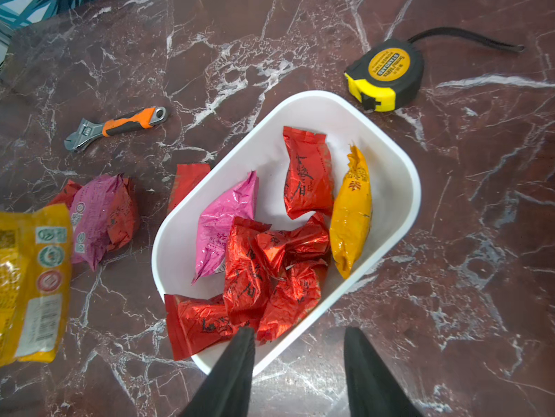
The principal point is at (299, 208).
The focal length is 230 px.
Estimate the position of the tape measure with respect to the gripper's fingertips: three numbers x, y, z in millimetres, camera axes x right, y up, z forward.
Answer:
[92, 177, 152]
